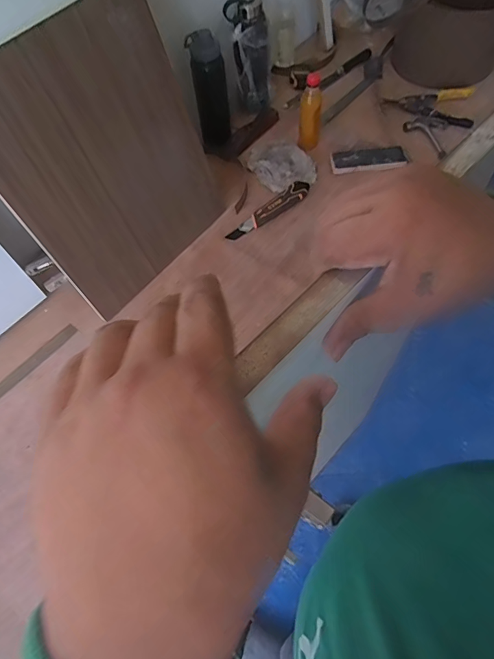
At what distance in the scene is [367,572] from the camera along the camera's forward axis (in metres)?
0.29

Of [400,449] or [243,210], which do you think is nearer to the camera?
[243,210]

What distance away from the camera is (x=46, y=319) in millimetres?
930

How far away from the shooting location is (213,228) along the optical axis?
1.01 m

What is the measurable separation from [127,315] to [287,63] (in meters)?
0.94

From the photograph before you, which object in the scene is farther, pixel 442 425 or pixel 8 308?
pixel 442 425

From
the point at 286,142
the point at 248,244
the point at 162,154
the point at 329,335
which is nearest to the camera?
the point at 329,335

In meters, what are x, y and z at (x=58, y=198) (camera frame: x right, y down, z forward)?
(-0.317, -0.221, 0.734)

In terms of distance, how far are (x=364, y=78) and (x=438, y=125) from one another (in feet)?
0.91

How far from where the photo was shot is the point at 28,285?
896 millimetres

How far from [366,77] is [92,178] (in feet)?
3.00

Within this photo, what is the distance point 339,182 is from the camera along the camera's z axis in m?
1.06

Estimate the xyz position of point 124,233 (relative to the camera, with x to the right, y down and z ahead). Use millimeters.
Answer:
(-239, -188, 852)

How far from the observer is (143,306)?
3.039ft

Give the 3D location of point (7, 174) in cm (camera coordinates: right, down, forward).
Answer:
(-36.7, -23.8, 66.8)

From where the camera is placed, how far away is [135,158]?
0.82m

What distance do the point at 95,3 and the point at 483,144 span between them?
64.8 cm

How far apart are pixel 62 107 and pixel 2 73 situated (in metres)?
0.09

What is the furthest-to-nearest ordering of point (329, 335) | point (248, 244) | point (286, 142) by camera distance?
point (286, 142) → point (248, 244) → point (329, 335)

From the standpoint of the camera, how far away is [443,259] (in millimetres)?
228

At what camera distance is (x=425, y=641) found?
0.22 metres

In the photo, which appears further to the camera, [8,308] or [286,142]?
[286,142]

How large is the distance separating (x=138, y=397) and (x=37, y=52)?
70.2 centimetres
